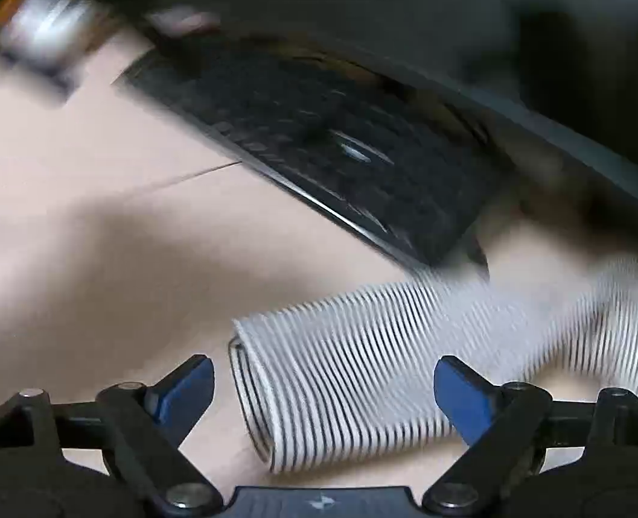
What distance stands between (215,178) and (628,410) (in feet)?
0.96

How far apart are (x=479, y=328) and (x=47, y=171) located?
31.8cm

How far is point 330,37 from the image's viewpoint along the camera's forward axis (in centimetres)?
35.9

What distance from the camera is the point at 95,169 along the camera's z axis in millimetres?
305

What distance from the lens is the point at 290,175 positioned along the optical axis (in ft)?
1.02

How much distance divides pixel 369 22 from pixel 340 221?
0.577ft

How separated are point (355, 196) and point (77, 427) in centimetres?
23.6

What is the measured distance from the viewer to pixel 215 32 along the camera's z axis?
454mm

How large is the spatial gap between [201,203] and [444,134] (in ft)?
0.59

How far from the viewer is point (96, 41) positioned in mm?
601

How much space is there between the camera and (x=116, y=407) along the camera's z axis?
0.08m

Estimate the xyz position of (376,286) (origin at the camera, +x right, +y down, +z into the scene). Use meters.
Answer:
(0.032, 0.015, 0.249)

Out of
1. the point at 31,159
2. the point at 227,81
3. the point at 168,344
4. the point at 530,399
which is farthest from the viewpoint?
the point at 227,81

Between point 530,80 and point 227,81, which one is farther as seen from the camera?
point 227,81

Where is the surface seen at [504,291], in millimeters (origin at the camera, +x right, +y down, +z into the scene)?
(115, 20, 263)

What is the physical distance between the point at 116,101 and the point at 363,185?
0.29 m

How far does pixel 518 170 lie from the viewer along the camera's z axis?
29.8 cm

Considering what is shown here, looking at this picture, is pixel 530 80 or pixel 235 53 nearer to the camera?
pixel 530 80

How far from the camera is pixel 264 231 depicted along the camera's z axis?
10.75 inches

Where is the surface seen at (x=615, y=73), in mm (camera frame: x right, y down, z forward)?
(186, -116, 221)

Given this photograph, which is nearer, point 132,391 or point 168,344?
point 132,391

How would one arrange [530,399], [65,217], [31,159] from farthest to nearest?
[31,159] → [65,217] → [530,399]

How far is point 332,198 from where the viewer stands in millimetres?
293
